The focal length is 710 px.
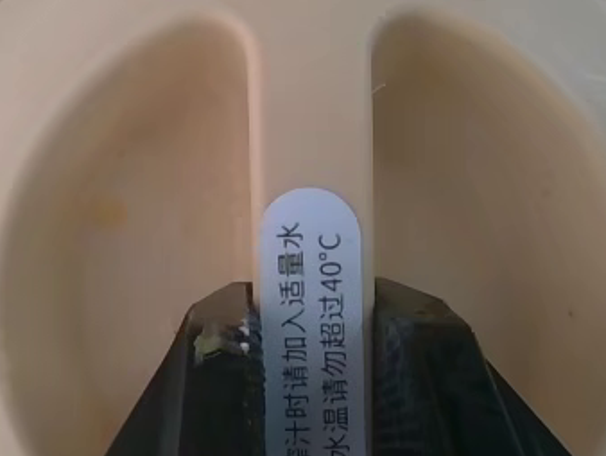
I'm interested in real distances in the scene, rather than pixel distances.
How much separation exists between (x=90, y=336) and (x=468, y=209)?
0.210ft

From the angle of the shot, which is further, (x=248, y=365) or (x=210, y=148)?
(x=210, y=148)

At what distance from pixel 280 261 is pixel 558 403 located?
4.8 cm

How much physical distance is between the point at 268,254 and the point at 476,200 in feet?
0.138

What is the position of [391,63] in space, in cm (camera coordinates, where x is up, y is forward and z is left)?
(2.4, 10.6, -1.3)

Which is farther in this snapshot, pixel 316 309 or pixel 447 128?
pixel 447 128

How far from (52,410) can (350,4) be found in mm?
71

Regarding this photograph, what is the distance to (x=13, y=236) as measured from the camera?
0.096m

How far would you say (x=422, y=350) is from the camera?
0.077 m

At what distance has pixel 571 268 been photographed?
0.106 m

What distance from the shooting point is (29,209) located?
0.319ft

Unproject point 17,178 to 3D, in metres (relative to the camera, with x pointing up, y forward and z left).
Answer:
(0.007, 0.095, 0.040)

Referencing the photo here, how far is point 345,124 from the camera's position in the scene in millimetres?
93

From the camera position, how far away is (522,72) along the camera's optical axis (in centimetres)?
10.3

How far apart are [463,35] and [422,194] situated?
0.087 feet

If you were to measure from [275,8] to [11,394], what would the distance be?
0.064 metres

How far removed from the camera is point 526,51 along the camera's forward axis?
0.335 ft

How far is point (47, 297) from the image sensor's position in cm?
10.2

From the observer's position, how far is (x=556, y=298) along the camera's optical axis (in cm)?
10.7

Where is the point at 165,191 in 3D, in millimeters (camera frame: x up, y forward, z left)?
(6, 110, 22)

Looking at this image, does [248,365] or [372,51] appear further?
[372,51]
